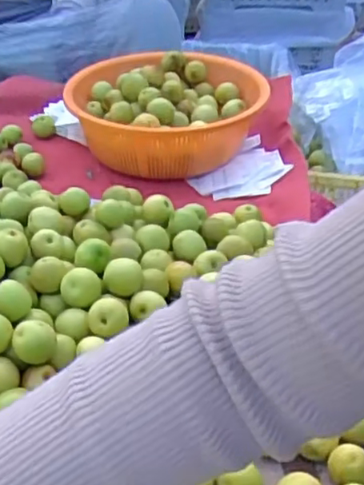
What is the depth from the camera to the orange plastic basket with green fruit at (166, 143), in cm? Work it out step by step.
Edge pixels: (63, 99), (269, 99)
True size across the view: about 28.3 cm
Size in the image = 269 - 63 = 206 px
Focal length: about 630 px
Depth = focal length * true size / size in the image = 630 * 28.3 / 206 = 86.5 cm
